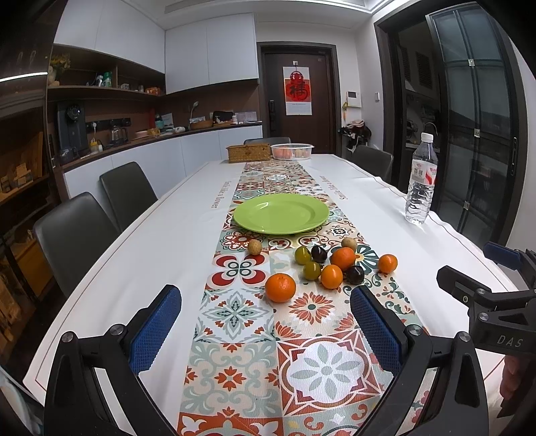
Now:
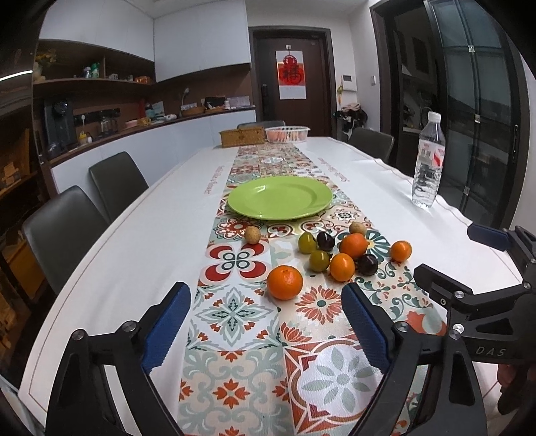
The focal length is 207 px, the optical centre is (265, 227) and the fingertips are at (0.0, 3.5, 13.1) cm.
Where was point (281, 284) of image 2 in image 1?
[276, 289]
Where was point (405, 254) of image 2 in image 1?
[391, 266]
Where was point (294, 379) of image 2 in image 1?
[284, 368]
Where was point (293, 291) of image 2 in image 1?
[286, 295]
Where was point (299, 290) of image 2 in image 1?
[292, 295]
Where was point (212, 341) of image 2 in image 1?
[216, 335]
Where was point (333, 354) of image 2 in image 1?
[319, 349]
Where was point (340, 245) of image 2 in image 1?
[331, 257]
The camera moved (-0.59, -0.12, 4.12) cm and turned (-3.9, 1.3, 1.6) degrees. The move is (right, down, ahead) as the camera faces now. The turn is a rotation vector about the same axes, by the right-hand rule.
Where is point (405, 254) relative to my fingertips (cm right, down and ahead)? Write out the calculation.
Same point in image 1: (391, 266)
Lens distortion: too large to triangulate
Estimated depth ≈ 23.7 cm
Right of the camera ≈ 19.5 cm
Down from the camera ≈ 3.6 cm
From the fingertips = (right, down, depth) - fingertips = (19.5, 3.6, 23.7) - (0.0, 3.5, 13.1) = (19.5, 0.1, 10.6) cm
Between the fingers? no
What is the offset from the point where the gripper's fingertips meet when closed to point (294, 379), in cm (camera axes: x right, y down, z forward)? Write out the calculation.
Same point in image 1: (284, 368)
Lens distortion: too large to triangulate
Estimated depth ≈ 14.3 cm
Right of the camera ≈ 2.5 cm
Down from the camera ≈ 13.2 cm
From the fingertips = (right, down, depth) - fingertips = (2.5, 13.2, 14.3) - (0.0, 3.5, 13.1) = (2.5, 9.7, 1.2) cm
Between the fingers? no
